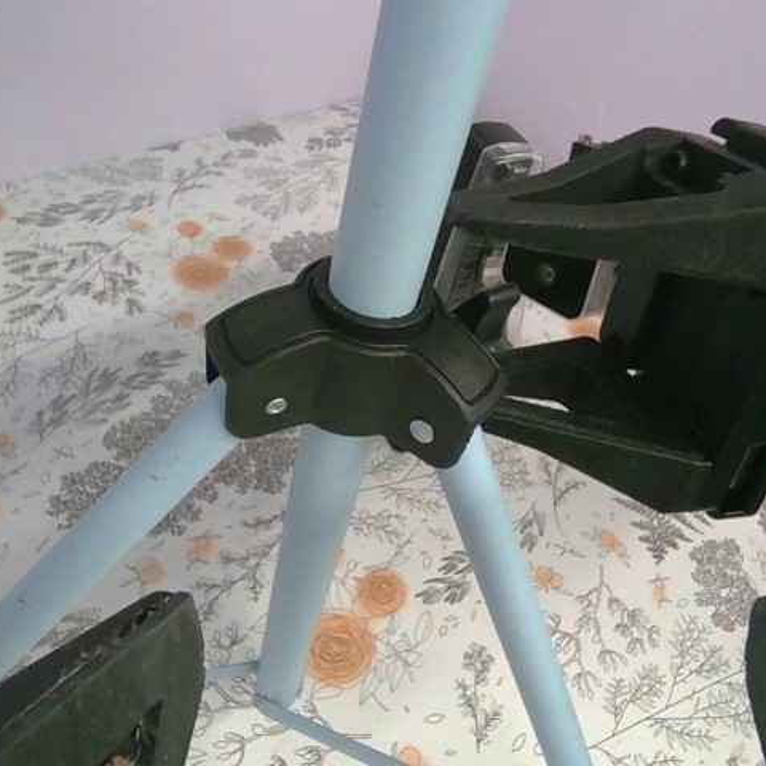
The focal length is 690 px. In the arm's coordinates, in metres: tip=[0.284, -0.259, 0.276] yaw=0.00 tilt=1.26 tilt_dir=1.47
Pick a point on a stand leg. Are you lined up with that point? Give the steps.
Stand leg: at (473, 490)
Spot straight below the gripper: below the picture
Error right in the picture ≈ 0.009 m
Error up in the picture ≈ 0.049 m
Picture right, in the arm's axes = (cos(yaw), sin(yaw)) = (cos(0.00), sin(0.00)) = (1.000, 0.000)
Picture up, in the arm's axes = (-sin(yaw), cos(yaw)) = (0.000, 1.000)
Move = error right * picture right + error up * picture up = 0.009 * (1.000, 0.000) + 0.049 * (0.000, 1.000) = (0.009, 0.049) m
Target = tip + move = (0.284, -0.259) + (0.009, 0.049) = (0.293, -0.210) m
Distance to move = sqrt(0.009^2 + 0.049^2) = 0.050 m
Lined up (within 0.02 m)? 0.050 >= 0.02, so no
